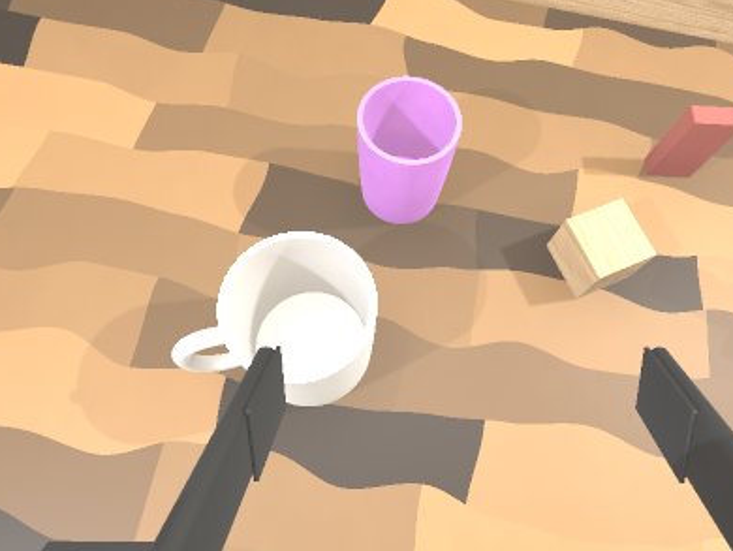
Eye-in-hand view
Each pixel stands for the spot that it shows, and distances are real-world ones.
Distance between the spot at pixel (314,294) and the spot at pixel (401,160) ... 116 mm
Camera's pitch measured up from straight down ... 20 degrees
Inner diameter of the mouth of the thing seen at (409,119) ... 58 mm
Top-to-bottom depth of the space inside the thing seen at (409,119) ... 86 mm
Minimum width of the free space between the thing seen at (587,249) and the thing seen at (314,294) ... 146 mm
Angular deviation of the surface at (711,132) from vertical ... 2 degrees
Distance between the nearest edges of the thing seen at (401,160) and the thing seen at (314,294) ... 62 mm
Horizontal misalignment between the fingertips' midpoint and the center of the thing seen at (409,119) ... 185 mm
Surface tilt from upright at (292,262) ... 0 degrees
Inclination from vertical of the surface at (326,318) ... 90 degrees
